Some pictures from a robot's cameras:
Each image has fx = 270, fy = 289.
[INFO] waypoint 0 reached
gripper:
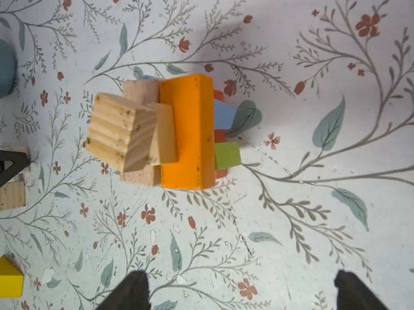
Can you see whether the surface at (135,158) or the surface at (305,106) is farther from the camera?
The surface at (305,106)
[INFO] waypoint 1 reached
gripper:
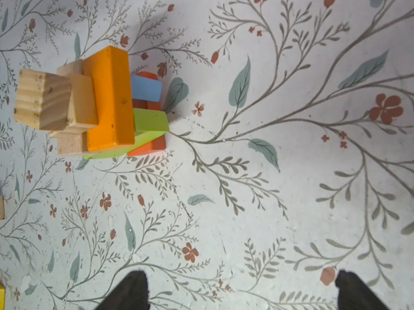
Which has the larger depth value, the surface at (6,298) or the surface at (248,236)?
The surface at (6,298)
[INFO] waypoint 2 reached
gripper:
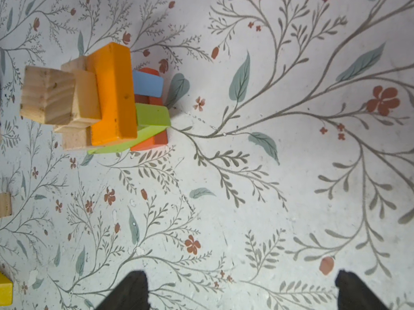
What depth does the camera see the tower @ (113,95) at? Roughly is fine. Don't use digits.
Seventeen centimetres
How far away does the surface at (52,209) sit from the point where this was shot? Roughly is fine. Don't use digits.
Thirty-four centimetres
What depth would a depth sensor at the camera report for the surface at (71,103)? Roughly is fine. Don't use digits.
Seventeen centimetres
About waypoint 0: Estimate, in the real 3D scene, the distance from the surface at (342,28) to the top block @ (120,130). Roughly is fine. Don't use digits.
Fourteen centimetres
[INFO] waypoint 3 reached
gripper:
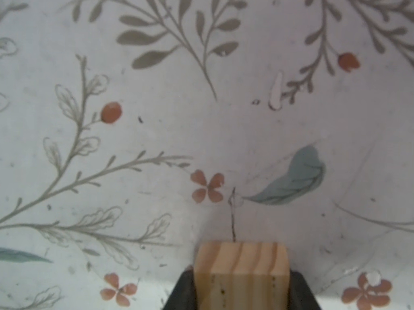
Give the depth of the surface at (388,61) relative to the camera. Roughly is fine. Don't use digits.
Seven centimetres
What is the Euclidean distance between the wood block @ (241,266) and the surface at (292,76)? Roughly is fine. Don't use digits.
Six centimetres
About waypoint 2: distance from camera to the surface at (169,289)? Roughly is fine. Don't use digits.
Twenty-four centimetres
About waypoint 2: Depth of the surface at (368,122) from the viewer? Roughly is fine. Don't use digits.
Fourteen centimetres
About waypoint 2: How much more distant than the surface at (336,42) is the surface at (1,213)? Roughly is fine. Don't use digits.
Twenty-six centimetres
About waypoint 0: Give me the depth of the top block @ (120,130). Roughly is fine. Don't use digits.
Thirteen centimetres
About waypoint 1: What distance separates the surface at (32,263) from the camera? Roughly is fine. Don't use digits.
Thirty-six centimetres
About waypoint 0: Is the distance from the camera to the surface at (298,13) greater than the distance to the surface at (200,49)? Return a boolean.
False
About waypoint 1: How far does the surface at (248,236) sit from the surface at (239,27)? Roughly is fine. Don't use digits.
Thirteen centimetres
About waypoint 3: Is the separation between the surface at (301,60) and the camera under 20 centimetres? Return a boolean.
True
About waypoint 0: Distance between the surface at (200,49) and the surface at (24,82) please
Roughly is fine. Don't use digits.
Twenty-seven centimetres
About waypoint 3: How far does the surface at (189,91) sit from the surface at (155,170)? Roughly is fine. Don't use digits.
Three centimetres
